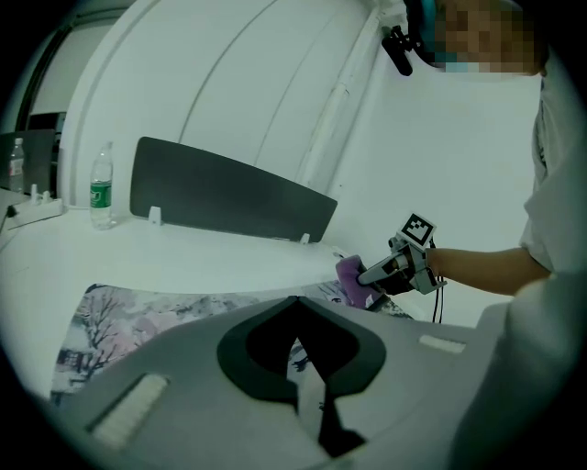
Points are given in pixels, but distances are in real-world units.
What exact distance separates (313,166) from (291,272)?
0.435m

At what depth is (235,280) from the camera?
292mm

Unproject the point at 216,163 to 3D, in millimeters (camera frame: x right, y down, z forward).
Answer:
(-233, -201, 358)

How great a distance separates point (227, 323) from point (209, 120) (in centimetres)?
61.1

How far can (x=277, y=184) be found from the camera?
0.480 metres

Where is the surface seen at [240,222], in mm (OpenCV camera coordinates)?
(-197, -31, 483)

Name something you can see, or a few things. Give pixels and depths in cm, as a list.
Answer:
- cloth (348,276): 27.1 cm

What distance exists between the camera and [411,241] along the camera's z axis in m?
0.215

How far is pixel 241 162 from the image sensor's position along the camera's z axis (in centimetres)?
39.2

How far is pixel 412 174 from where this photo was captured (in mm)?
547

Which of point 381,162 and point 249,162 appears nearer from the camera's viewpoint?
point 249,162

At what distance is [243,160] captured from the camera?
0.503 m

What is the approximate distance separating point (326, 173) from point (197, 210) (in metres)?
0.639

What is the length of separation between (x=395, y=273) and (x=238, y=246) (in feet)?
1.433

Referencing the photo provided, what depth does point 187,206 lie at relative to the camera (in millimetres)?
367

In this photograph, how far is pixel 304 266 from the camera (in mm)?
473

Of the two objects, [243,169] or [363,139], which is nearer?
[243,169]
